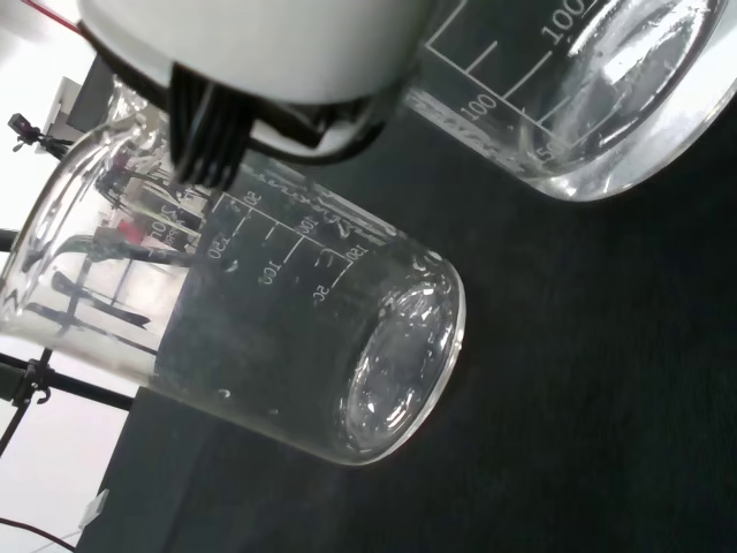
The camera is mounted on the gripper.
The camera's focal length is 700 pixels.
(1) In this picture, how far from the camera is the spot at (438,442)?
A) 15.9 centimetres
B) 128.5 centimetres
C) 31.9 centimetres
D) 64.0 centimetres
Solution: A) 15.9 centimetres
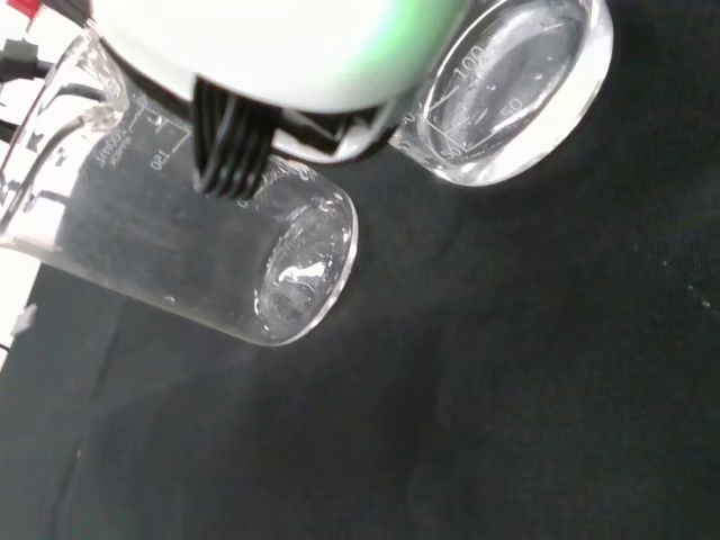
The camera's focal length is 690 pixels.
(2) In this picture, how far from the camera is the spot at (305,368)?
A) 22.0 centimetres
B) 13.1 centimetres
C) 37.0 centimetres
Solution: A) 22.0 centimetres
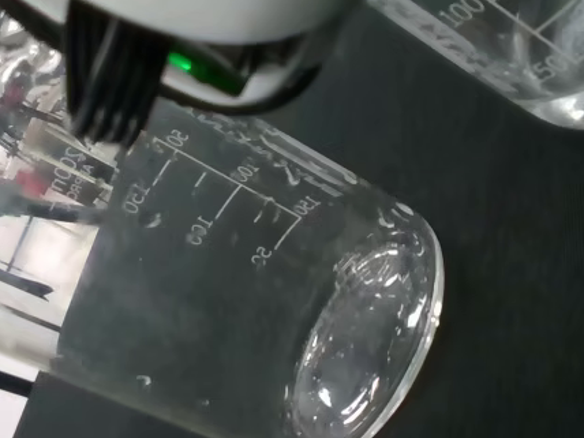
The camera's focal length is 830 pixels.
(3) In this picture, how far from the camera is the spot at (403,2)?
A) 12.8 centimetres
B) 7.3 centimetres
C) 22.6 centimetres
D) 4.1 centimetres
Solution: A) 12.8 centimetres
